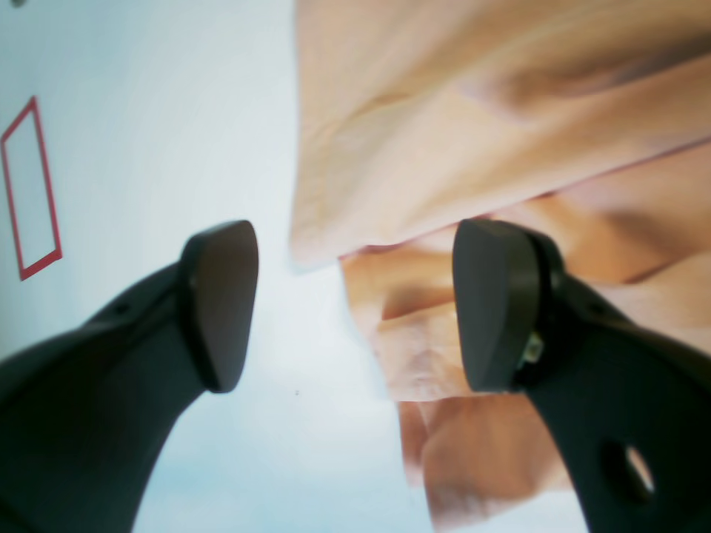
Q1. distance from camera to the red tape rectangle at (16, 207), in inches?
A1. around 16.5 in

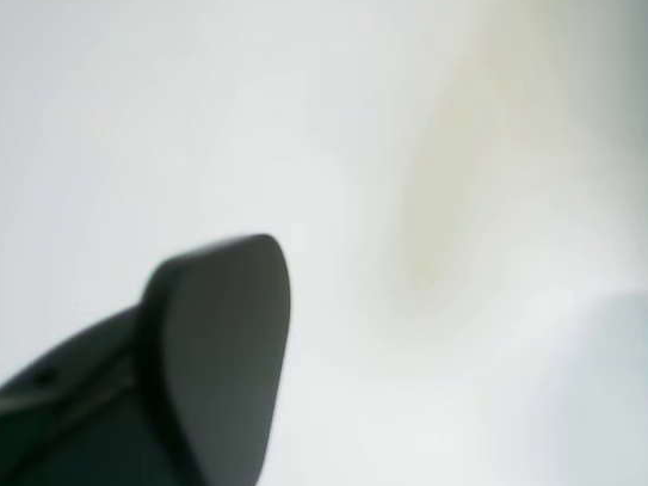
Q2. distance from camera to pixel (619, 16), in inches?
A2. around 5.4 in

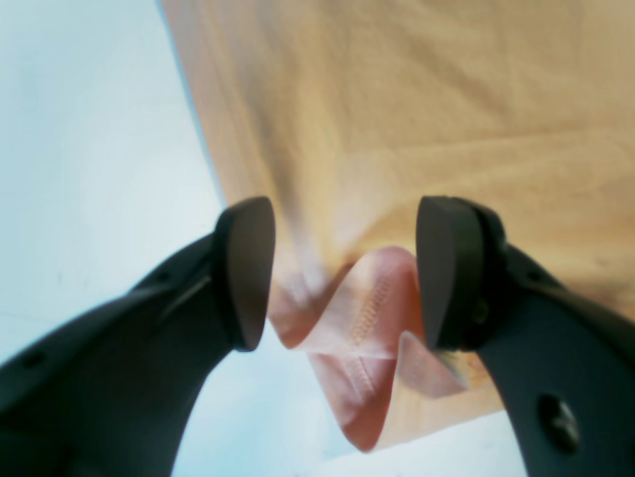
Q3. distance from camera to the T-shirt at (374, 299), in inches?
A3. around 5.6 in

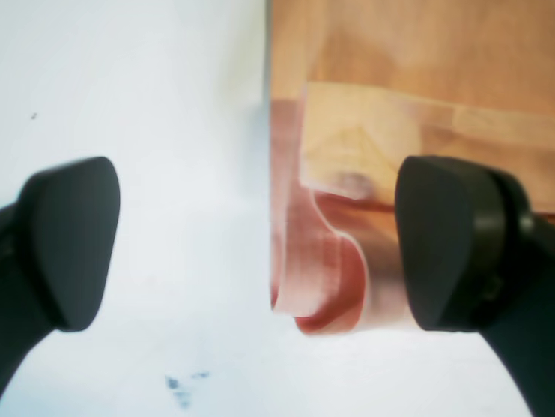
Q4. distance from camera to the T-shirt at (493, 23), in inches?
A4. around 5.3 in

